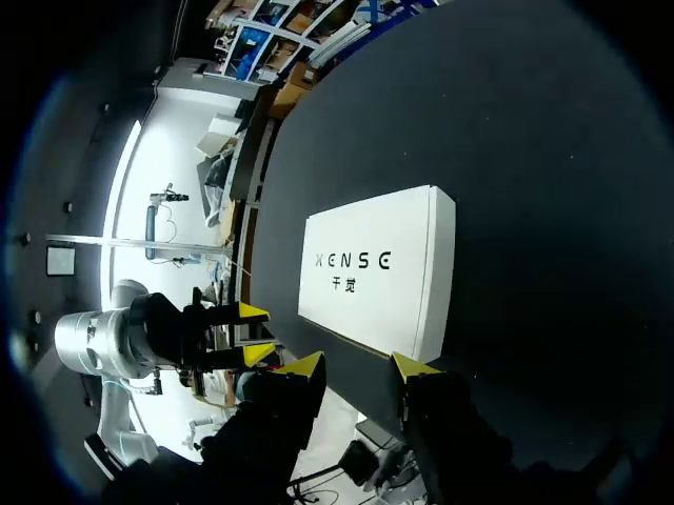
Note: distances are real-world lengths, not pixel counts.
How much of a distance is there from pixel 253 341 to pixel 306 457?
1612mm

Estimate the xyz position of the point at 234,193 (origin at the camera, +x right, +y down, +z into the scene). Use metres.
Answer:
(-1.008, -0.646, 1.610)

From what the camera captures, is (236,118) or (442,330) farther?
(236,118)

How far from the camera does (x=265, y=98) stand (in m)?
1.578

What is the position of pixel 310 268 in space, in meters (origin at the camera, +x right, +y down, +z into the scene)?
(-0.057, 0.000, 0.293)

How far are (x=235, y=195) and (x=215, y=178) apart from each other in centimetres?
118.3

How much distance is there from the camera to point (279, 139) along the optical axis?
26.33 inches

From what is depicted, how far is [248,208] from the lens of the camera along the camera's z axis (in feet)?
4.182

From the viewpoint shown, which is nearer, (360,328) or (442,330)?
(442,330)

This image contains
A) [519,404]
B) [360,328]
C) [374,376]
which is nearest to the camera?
[519,404]

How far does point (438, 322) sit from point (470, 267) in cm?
5.4

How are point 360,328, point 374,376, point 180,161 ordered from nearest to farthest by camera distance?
point 360,328 < point 374,376 < point 180,161

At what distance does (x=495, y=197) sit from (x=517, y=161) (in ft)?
0.134

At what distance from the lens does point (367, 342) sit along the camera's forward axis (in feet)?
0.653

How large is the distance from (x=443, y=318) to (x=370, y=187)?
187 mm

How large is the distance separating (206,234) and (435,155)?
317.1 centimetres

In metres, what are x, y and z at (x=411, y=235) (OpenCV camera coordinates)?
(0.047, -0.027, 0.172)

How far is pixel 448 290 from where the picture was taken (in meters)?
0.178

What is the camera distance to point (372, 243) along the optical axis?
207mm

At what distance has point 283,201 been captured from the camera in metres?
0.524

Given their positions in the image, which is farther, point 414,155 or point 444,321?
point 414,155

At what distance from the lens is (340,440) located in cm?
136.7

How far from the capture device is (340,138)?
1.129 feet
